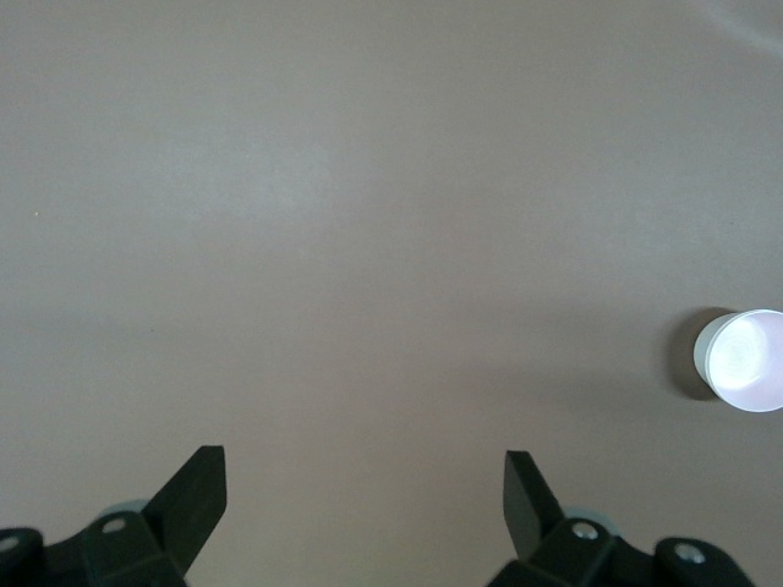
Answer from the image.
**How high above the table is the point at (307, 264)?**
Its height is 0.0 cm.

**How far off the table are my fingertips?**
The drop is 43.7 cm.

